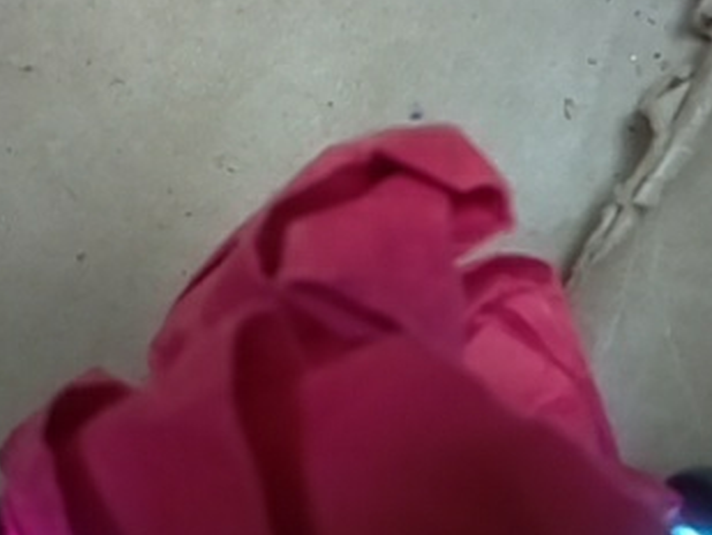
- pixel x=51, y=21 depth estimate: 7.0 cm.
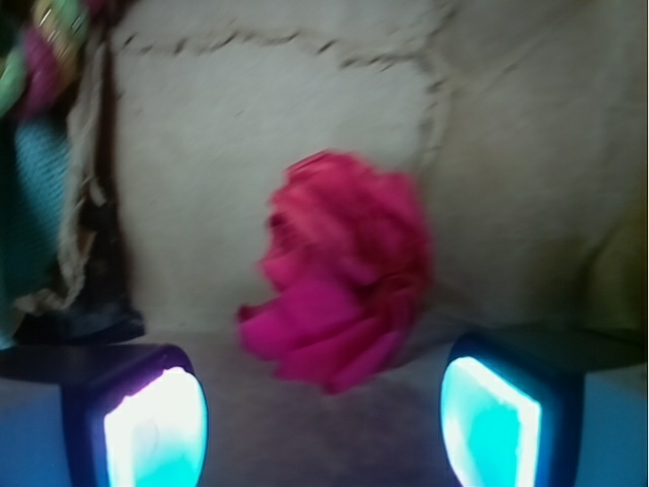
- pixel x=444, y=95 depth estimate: 10.2 cm.
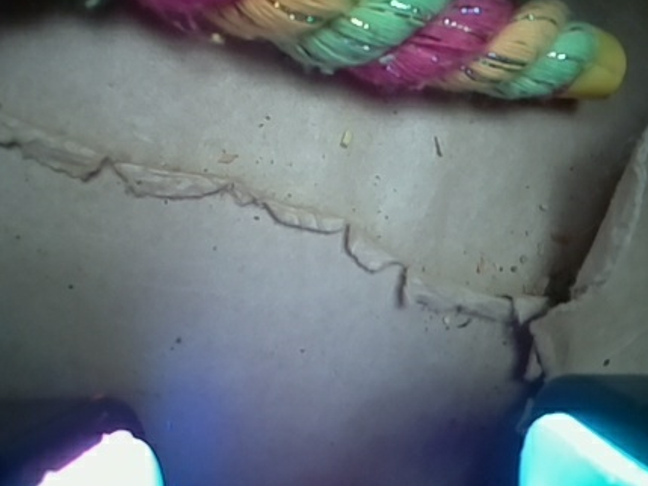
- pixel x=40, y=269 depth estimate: 6.6 cm.
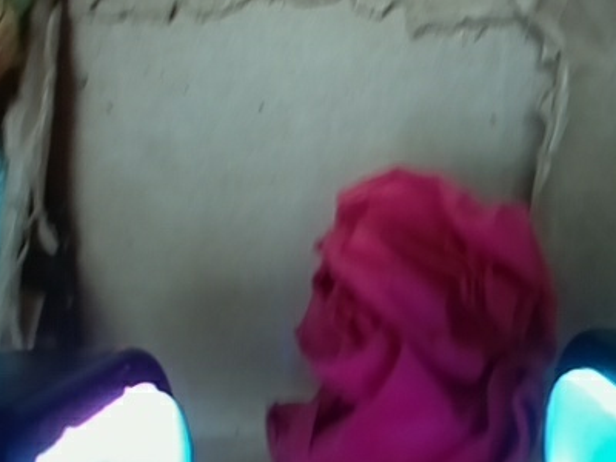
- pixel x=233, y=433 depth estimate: 13.0 cm.
